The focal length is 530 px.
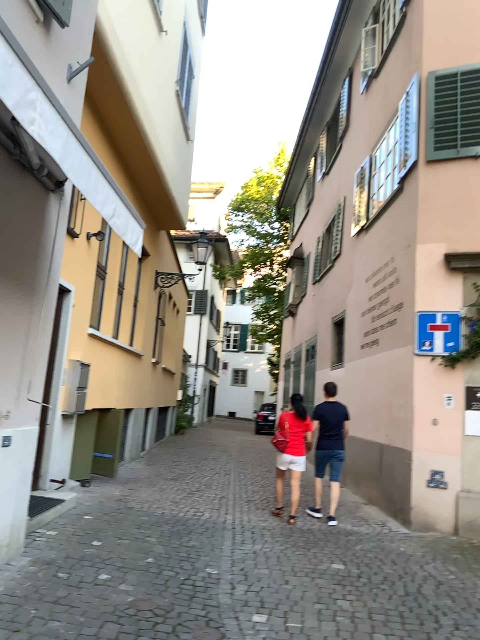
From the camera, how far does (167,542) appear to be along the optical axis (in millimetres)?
4906

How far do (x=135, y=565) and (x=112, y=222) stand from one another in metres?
2.69

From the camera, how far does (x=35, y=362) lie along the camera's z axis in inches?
165

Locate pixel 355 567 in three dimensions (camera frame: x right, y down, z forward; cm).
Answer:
(103, 226, 474)

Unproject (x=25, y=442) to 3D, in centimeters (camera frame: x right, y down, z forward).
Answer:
(-168, 101, 417)

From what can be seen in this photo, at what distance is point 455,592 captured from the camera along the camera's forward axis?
438 centimetres

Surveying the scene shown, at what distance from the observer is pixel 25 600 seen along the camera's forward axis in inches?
132

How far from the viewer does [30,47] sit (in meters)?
3.93

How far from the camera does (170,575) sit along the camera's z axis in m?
4.14

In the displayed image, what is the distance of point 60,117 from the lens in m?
2.47

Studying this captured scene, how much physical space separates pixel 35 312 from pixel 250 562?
2.78 meters

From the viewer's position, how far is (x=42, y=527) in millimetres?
4805

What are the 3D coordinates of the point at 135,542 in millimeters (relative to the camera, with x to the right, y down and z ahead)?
(-934, 2061, 4781)

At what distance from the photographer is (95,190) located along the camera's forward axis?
3139mm

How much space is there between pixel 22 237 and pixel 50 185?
59 centimetres
